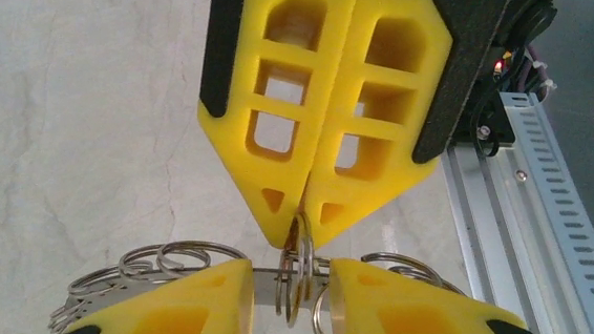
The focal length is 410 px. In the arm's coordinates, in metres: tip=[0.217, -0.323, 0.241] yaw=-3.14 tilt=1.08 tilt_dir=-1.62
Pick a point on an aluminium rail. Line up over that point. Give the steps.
Aluminium rail: pixel (546, 187)
Going straight down, the gripper lands at: (288, 286)
Offset right in the picture ≈ 0.264 m
Offset up in the picture ≈ 0.149 m
Picture right, in the arm's axes = (cos(yaw), sin(yaw)) = (cos(-3.14), sin(-3.14)) = (-1.000, -0.002)
Picture up, in the arm's axes = (-sin(yaw), cos(yaw)) = (0.002, -1.000)
Move = offset right × picture right + offset up × picture up = 0.264 × (-1.000, -0.002) + 0.149 × (0.002, -1.000) = (-0.264, -0.150) m
Target = tip + move = (0.217, -0.323) + (-0.264, -0.150) = (-0.047, -0.473) m
Distance to move = √((-0.264)² + (-0.150)²) = 0.304 m
Lined up to begin with (within 0.02 m)? 0.304 ≥ 0.02, so no
